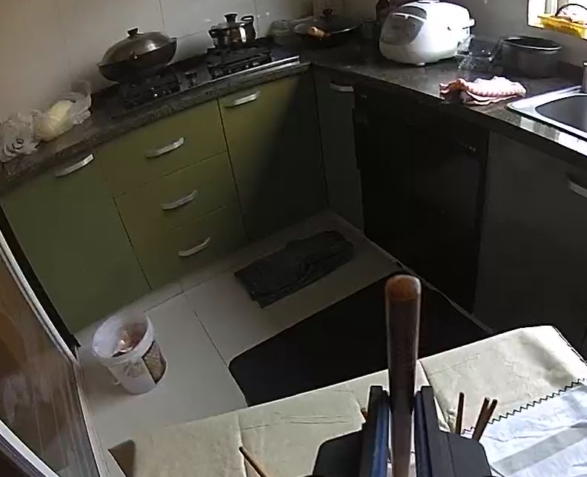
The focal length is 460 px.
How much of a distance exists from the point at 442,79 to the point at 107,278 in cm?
142.3

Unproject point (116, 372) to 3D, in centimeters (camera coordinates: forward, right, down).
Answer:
(147.2, -63.9, 43.8)

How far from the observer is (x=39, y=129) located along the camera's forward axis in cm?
151.9

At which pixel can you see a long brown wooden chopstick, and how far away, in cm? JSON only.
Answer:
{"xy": [402, 368], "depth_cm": 10.9}

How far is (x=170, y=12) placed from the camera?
1860 millimetres

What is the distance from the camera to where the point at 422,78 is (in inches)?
52.09

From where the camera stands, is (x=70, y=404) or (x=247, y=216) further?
(x=247, y=216)

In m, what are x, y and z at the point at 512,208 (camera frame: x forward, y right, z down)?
(1.077, 0.557, -0.088)

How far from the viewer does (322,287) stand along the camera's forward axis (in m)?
1.816

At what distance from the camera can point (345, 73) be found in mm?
1526

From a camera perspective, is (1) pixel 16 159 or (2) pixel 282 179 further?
(2) pixel 282 179

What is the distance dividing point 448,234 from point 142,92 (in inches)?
49.85

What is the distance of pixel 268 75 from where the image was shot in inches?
65.43

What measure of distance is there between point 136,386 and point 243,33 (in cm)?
142.5

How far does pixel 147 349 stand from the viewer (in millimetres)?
1484

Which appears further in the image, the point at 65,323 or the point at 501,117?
the point at 65,323

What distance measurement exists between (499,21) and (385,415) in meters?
1.762

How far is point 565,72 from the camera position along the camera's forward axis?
49.97 inches
